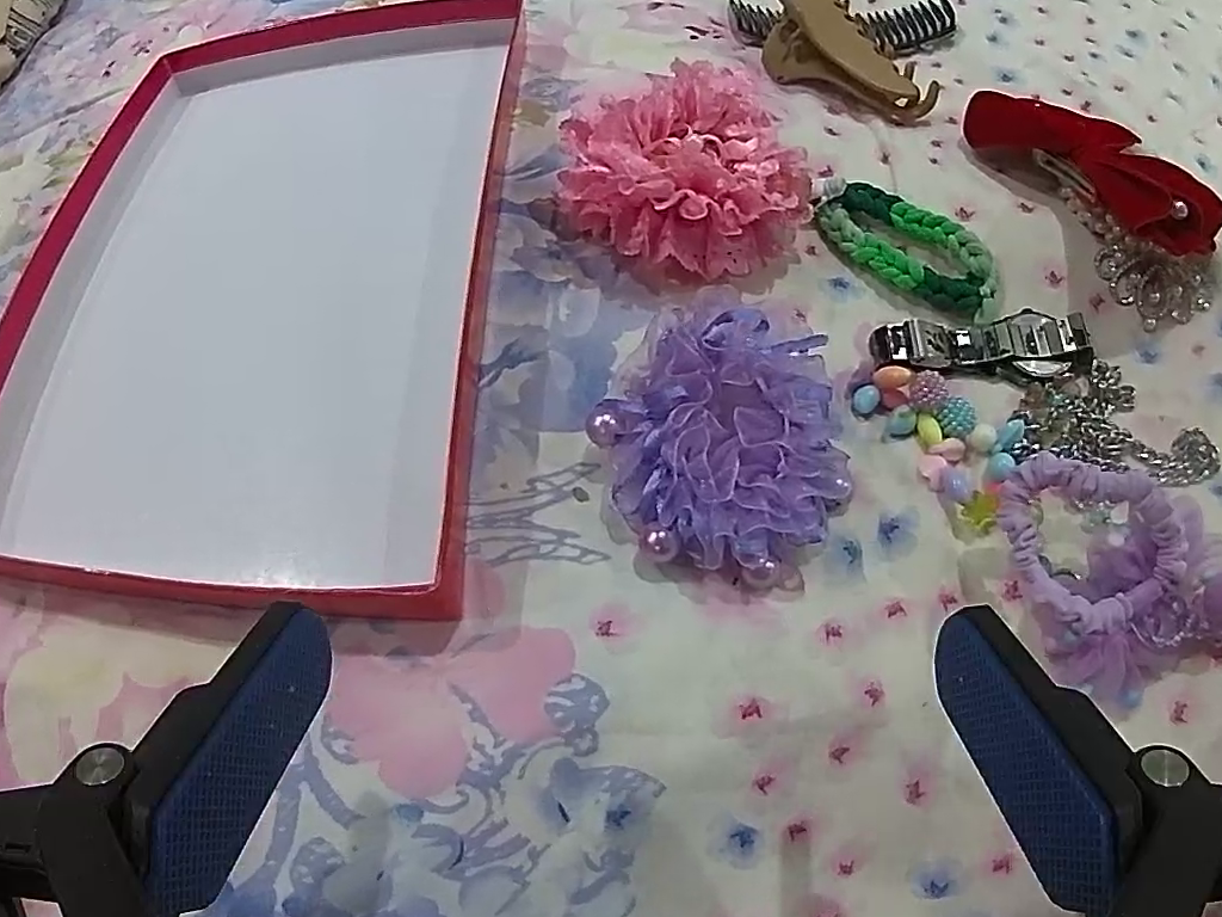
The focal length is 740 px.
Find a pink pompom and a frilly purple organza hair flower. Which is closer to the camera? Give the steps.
Pink pompom: pixel (683, 176), depth ~ 24.1 cm
Frilly purple organza hair flower: pixel (729, 467), depth ~ 19.2 cm
Comparison: 19.2 < 24.1
Closer: frilly purple organza hair flower
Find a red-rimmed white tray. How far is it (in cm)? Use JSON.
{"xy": [226, 381], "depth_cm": 23.7}
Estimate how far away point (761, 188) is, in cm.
24.4
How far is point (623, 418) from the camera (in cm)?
20.5
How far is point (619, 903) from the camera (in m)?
0.155
